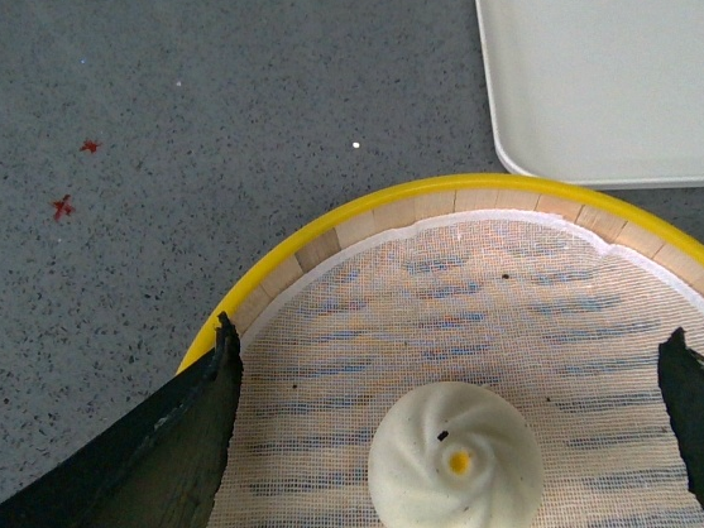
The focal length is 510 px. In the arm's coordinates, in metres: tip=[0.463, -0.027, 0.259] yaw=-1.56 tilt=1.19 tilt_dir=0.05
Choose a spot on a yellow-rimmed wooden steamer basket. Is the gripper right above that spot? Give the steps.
Yellow-rimmed wooden steamer basket: pixel (535, 289)
Where the gripper would land: (439, 456)
Gap right in the image ≈ 0.046 m
Gap up in the image ≈ 0.078 m
Image right, in the arm's axes = (cos(yaw), sin(yaw)) = (cos(-1.56), sin(-1.56)) = (0.011, -1.000)
Image up, in the arm's axes = (-sin(yaw), cos(yaw)) = (1.000, 0.011)
Move = gap right · image right + gap up · image up = 0.046 · (0.011, -1.000) + 0.078 · (1.000, 0.011) = (0.079, -0.045) m
Target = tip + move = (0.463, -0.027) + (0.079, -0.045) = (0.542, -0.072) m
Distance to move = √(0.079² + (-0.045)²) = 0.091 m
Lined up (within 0.02 m)? 0.091 ≥ 0.02, so no
